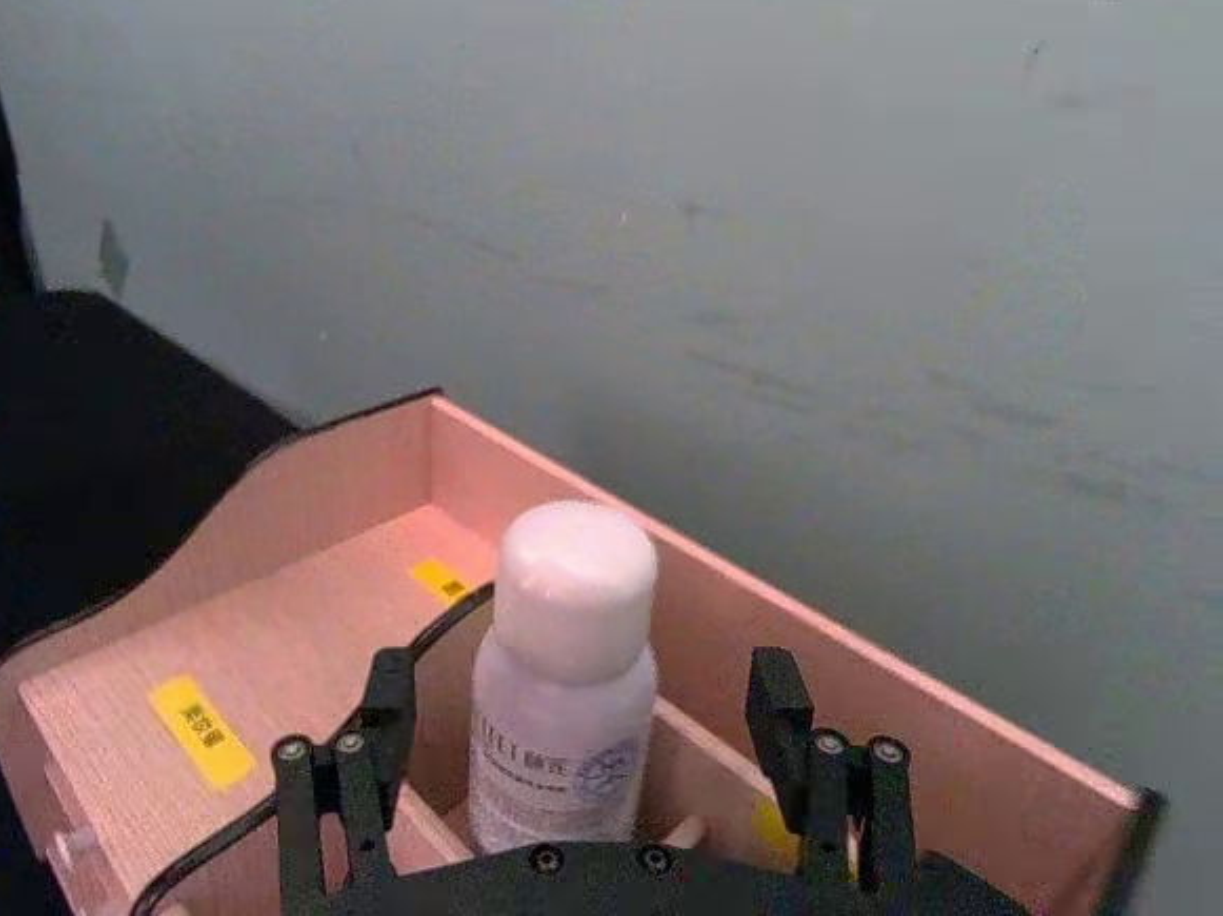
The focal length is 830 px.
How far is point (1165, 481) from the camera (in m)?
0.25
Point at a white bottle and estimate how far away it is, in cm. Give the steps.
Location: (565, 668)
Opposite edges: (474, 674), (655, 682)
Size in the image = sqrt((655 - 474)^2 + (682 - 674)^2) = 181 px
True size ≈ 4.2 cm
Distance = focal length * true size / size in the image = 830 * 4.2 / 181 = 19.3 cm
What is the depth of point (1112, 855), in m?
0.18
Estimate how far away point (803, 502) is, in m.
0.34
